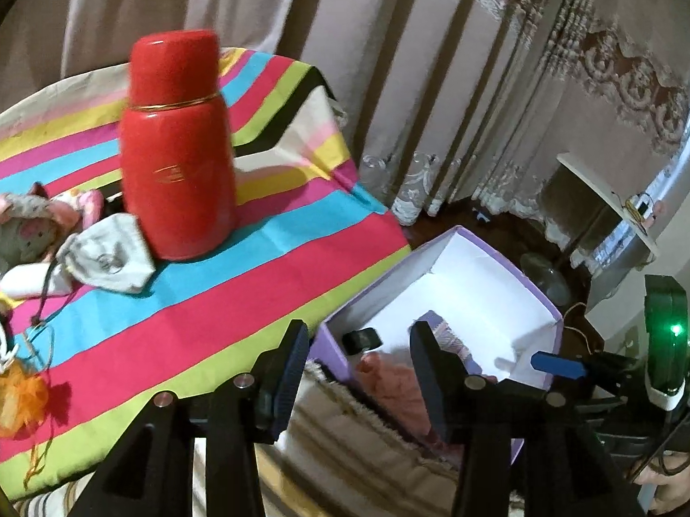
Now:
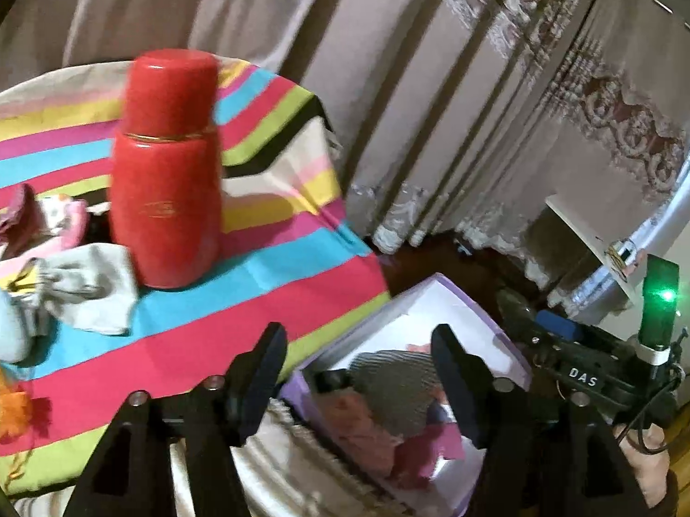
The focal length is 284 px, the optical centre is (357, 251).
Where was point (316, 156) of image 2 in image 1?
[322, 122]
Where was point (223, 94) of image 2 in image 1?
[225, 81]
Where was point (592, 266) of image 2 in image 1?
[612, 223]
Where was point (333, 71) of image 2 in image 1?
[328, 46]
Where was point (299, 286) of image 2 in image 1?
[318, 245]
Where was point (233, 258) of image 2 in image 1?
[249, 226]
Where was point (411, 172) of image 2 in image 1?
[421, 140]
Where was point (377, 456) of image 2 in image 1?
[414, 413]
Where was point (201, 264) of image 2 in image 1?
[217, 231]
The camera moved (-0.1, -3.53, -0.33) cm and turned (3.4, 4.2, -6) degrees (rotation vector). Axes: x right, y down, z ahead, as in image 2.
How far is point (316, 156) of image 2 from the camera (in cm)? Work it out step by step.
In image 1: (322, 122)
Lens distortion: too large to triangulate
Depth by eye ≈ 41.4 cm
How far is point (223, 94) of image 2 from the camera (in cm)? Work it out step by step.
In image 1: (225, 81)
Lens distortion: too large to triangulate
Depth by eye ≈ 49.0 cm
